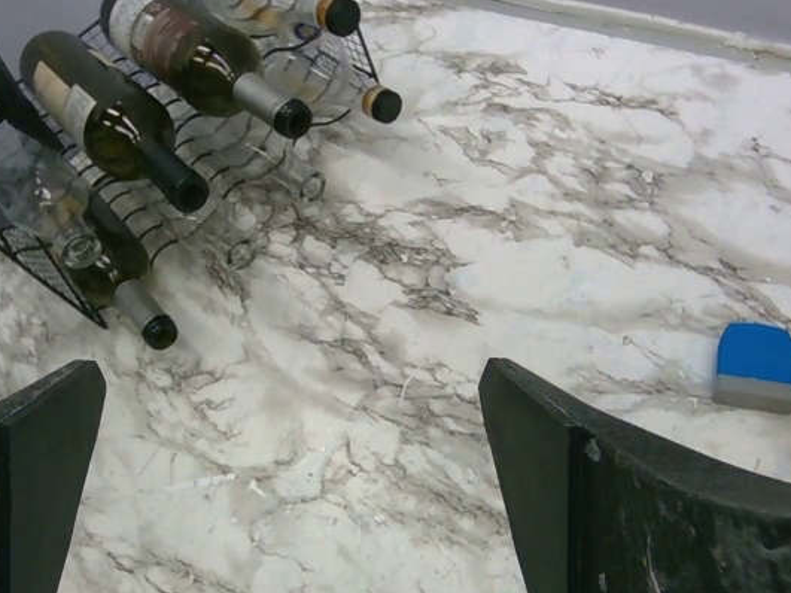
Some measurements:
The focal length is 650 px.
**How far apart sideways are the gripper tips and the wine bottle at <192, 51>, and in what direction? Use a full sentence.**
The TCP must translate sideways to align with the wine bottle at <192, 51>, by 9 cm to the left.

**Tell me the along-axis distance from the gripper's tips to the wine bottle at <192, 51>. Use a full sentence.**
Measured along the approach axis, the fingertips are short of the wine bottle at <192, 51> by 40 cm.

